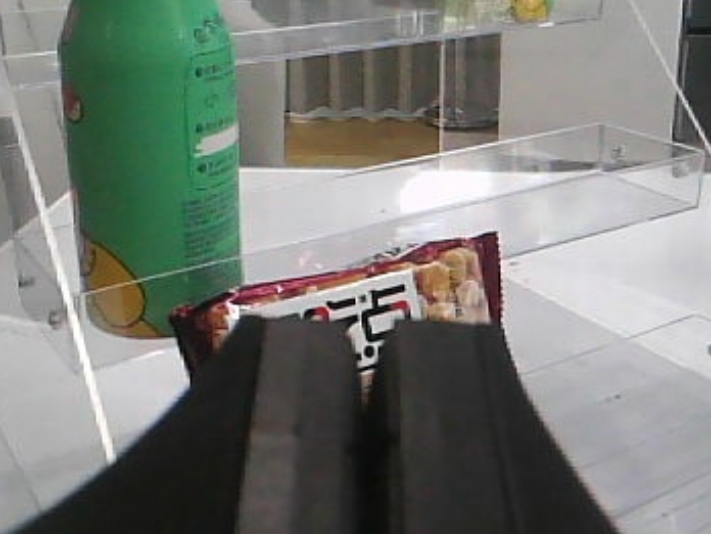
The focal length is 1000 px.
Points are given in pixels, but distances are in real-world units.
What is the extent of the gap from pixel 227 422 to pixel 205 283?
30.0 cm

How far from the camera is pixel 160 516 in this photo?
0.078m

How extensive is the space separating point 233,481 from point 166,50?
29.5 centimetres

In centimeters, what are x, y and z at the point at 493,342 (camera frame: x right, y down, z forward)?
(1.5, 0.8, 11.0)

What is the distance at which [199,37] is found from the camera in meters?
0.362

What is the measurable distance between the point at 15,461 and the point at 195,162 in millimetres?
218

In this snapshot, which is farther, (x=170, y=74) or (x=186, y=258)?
(x=186, y=258)

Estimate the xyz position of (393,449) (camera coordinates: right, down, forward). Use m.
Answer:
(0.003, 0.015, 0.088)

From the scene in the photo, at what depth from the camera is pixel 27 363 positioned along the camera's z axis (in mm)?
607

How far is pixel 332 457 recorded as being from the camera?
89 millimetres

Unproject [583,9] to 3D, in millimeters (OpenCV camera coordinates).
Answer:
(128, -145, 552)

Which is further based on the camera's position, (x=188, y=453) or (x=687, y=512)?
(x=687, y=512)

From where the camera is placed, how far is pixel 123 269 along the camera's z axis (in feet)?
1.264

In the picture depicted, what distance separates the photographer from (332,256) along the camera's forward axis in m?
0.417

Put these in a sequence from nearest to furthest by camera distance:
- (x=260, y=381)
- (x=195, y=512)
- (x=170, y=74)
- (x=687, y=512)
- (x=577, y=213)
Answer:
(x=195, y=512) < (x=260, y=381) < (x=170, y=74) < (x=687, y=512) < (x=577, y=213)

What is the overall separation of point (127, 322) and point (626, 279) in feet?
1.372

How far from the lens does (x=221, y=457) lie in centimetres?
8.6

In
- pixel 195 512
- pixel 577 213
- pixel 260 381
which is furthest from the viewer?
pixel 577 213

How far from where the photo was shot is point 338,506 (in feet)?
0.272

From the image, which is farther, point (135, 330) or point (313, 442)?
point (135, 330)

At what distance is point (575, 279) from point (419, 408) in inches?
24.83

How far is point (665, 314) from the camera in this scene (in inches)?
25.69

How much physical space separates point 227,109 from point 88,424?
0.767 feet
